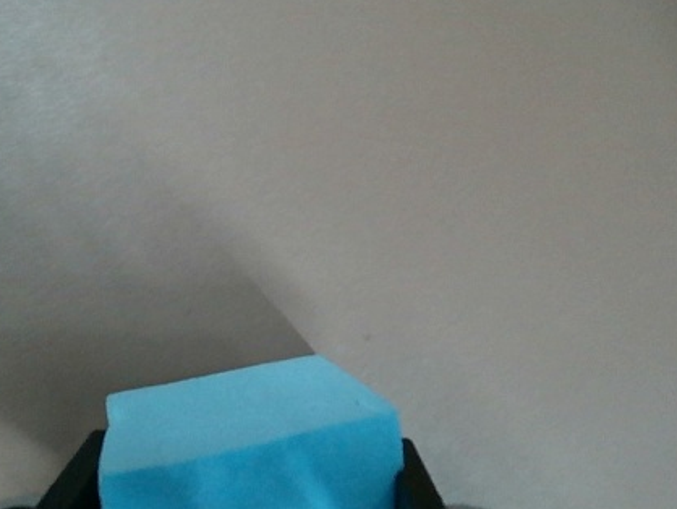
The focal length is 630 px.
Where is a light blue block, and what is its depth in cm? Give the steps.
Position in the image: (248, 479)
Edges: (101, 491), (392, 491)
Size in the image = 392 - 101 = 291 px
Actual size ≈ 5.9 cm
Depth = focal length · actual size / size in the image = 630 · 5.9 / 291 = 12.8 cm
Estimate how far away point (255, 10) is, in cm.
18.0
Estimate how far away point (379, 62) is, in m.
0.188
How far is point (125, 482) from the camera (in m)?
0.119
